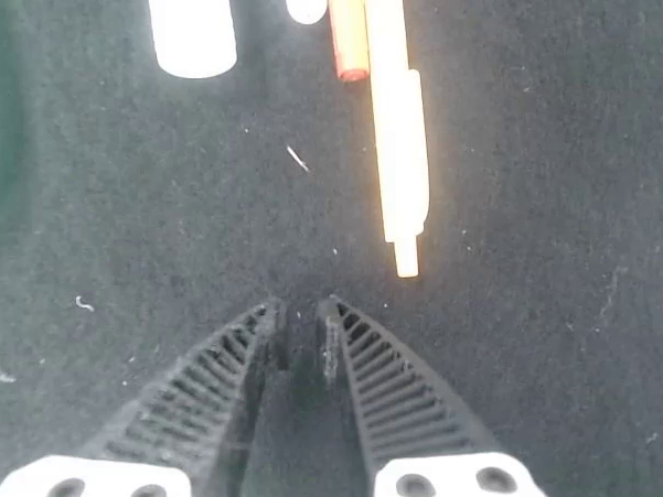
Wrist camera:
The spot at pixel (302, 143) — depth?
14.3 centimeters
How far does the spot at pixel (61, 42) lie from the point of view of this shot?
13.8 centimeters
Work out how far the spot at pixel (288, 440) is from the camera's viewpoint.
14.1 centimeters
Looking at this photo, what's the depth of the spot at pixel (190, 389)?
9.5 centimeters
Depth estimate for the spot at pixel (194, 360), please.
10.3 centimeters
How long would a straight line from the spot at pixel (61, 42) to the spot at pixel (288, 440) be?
12.8 centimeters
